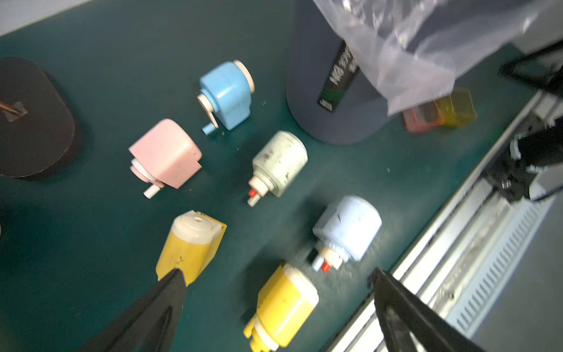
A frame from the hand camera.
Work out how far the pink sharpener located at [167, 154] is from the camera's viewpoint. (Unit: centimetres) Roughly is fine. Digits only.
24

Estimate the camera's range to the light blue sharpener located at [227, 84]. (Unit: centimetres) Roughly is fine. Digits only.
27

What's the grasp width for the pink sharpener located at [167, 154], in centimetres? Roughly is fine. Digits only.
8

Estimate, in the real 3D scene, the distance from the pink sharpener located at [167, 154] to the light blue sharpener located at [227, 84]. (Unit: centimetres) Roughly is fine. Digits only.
12

